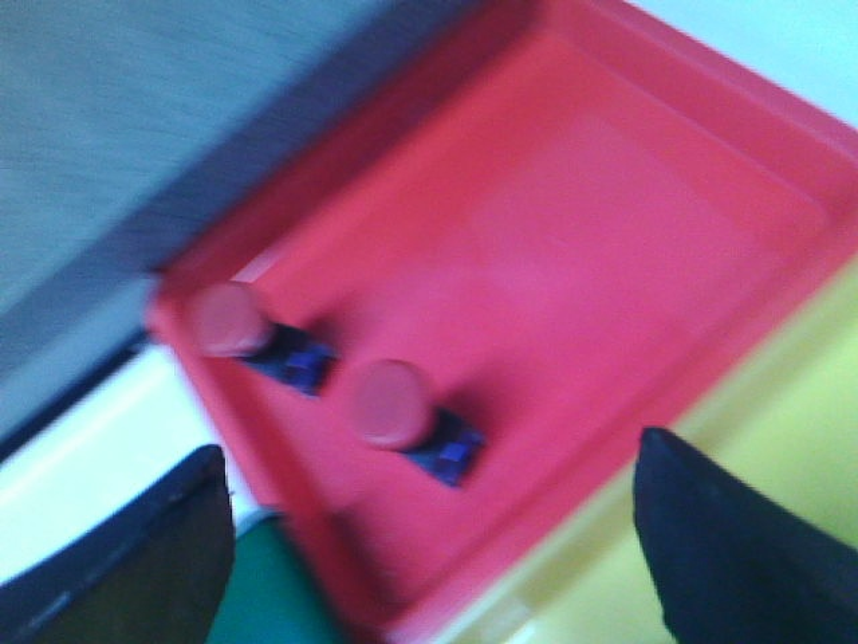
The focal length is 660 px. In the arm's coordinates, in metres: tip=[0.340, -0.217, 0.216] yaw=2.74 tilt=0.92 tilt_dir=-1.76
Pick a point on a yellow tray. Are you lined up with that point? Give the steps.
Yellow tray: pixel (779, 421)
Where the gripper would land if it went straight down: (573, 609)
Gap right in the image ~ 0.098 m
Gap up in the image ~ 0.070 m
Image right, in the arm's axes = (cos(yaw), sin(yaw)) = (cos(2.74), sin(2.74)) = (-0.920, 0.391)
Image up, in the arm's axes = (-sin(yaw), cos(yaw)) = (-0.391, -0.920)
Move = gap right * image right + gap up * image up = 0.098 * (-0.920, 0.391) + 0.070 * (-0.391, -0.920) = (-0.118, -0.026) m
Goal = tip + move = (0.340, -0.217) + (-0.118, -0.026) = (0.222, -0.243) m
Distance to move = sqrt((-0.118)**2 + (-0.026)**2) = 0.121 m
Lined up (within 0.02 m)? 0.121 >= 0.02, so no
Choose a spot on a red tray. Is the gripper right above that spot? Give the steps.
Red tray: pixel (573, 213)
Where the gripper would land if it went straight down: (573, 609)
Gap right in the image ~ 0.026 m
Gap up in the image ~ 0.196 m
Image right, in the arm's axes = (cos(yaw), sin(yaw)) = (cos(2.74), sin(2.74)) = (-0.920, 0.391)
Image up, in the arm's axes = (-sin(yaw), cos(yaw)) = (-0.391, -0.920)
Move = gap right * image right + gap up * image up = 0.026 * (-0.920, 0.391) + 0.196 * (-0.391, -0.920) = (-0.101, -0.170) m
Goal = tip + move = (0.340, -0.217) + (-0.101, -0.170) = (0.239, -0.387) m
Distance to move = sqrt((-0.101)**2 + (-0.170)**2) = 0.198 m
Lined up (within 0.02 m)? 0.198 >= 0.02, so no
